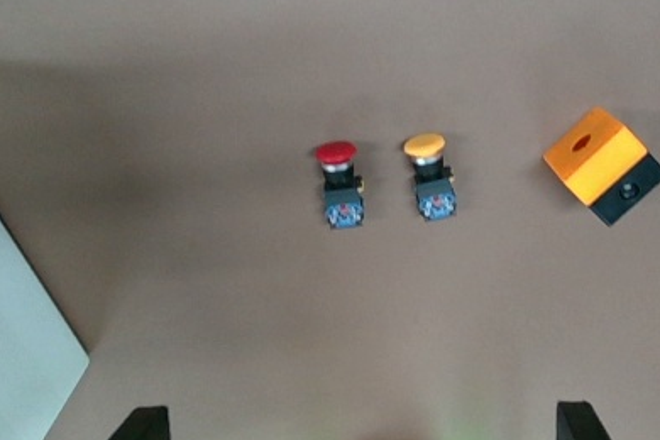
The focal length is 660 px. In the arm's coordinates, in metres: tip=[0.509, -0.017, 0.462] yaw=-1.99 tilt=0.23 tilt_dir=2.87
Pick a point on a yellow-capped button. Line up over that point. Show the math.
Yellow-capped button: at (423, 148)
Spot straight below the gripper: (371, 74)
Offset right in the picture ≈ 0.047 m
Offset up in the picture ≈ -0.063 m
Picture right, in the arm's axes = (cos(yaw), sin(yaw)) = (cos(-1.99), sin(-1.99)) = (-0.407, -0.913)
Picture up, in the arm's axes = (-sin(yaw), cos(yaw)) = (0.913, -0.407)
Move = offset right * picture right + offset up * picture up = 0.047 * (-0.407, -0.913) + (-0.063) * (0.913, -0.407) = (-0.077, -0.017) m
Goal = tip + move = (0.509, -0.017) + (-0.077, -0.017) = (0.432, -0.034) m
Length of the move = sqrt((-0.077)^2 + (-0.017)^2) = 0.079 m
Lined up before the move (within 0.02 m)? 0.079 >= 0.02, so no
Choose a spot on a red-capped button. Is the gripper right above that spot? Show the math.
Red-capped button: at (337, 153)
Spot straight below the gripper: (371, 74)
Offset right in the picture ≈ -0.032 m
Offset up in the picture ≈ -0.068 m
Picture right, in the arm's axes = (cos(yaw), sin(yaw)) = (cos(-1.99), sin(-1.99)) = (-0.407, -0.913)
Picture up, in the arm's axes = (-sin(yaw), cos(yaw)) = (0.913, -0.407)
Move = offset right * picture right + offset up * picture up = -0.032 * (-0.407, -0.913) + (-0.068) * (0.913, -0.407) = (-0.049, 0.057) m
Goal = tip + move = (0.509, -0.017) + (-0.049, 0.057) = (0.460, 0.040) m
Length of the move = sqrt((-0.049)^2 + 0.057^2) = 0.075 m
Lined up (within 0.02 m)? 0.075 >= 0.02, so no
